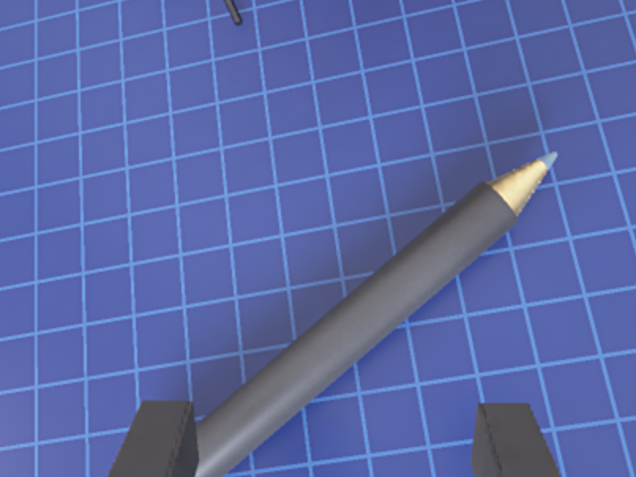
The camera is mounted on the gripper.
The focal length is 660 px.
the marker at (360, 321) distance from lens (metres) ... 0.175
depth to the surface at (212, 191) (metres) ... 0.209
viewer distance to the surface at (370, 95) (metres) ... 0.207
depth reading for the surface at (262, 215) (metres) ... 0.204
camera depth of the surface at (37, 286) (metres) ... 0.214
